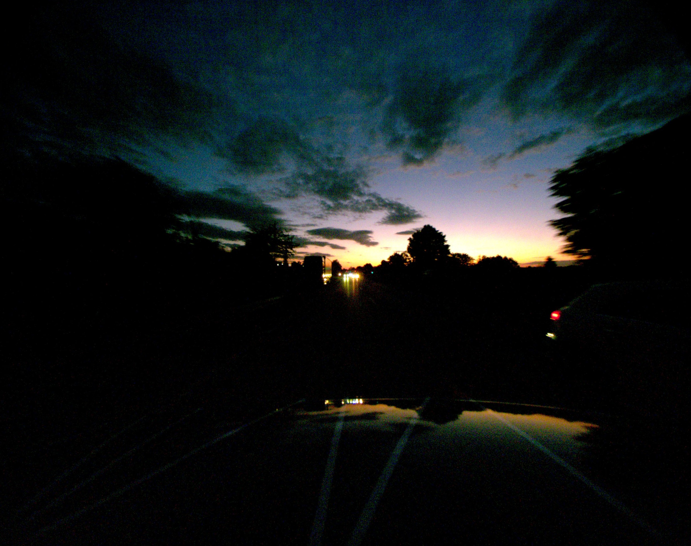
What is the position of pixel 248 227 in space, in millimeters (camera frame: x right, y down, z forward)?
(-15872, -7867, 39306)

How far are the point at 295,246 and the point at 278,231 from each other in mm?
3855

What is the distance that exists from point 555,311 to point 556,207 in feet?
78.5

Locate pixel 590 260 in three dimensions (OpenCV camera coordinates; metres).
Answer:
(20.89, -1.33, 20.83)

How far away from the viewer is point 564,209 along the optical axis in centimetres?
2071

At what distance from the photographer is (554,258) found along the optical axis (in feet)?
112

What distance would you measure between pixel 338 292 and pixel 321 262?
9.24 metres

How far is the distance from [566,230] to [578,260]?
310 cm

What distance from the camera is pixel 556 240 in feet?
72.8

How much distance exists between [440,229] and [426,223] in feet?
13.2

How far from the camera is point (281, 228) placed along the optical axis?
42.0 meters

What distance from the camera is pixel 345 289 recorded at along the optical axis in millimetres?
23803

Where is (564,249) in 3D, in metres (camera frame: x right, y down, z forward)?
(19.24, -2.32, 21.41)

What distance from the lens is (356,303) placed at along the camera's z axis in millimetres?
13064

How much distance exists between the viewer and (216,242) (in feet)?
89.2

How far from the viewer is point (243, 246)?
1542 inches

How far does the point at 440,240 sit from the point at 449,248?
244 inches

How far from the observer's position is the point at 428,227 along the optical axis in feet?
199
